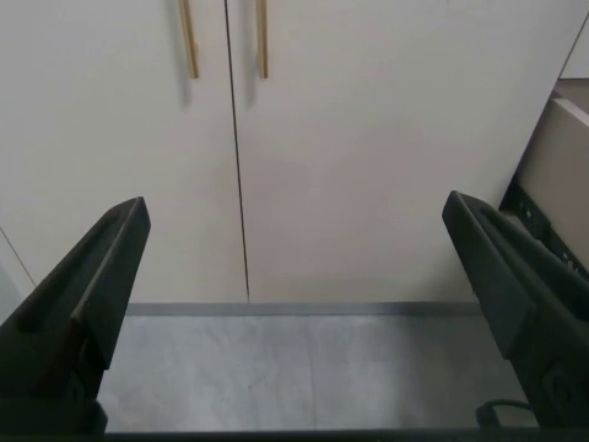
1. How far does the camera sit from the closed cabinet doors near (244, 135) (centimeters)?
Approximately 55cm.
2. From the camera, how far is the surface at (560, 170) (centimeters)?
Approximately 55cm.
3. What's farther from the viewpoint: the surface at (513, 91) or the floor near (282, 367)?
The floor near (282, 367).
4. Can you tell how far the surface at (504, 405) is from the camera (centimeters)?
Approximately 77cm.
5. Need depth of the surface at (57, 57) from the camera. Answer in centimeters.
Approximately 45cm.
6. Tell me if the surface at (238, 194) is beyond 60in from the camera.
No.
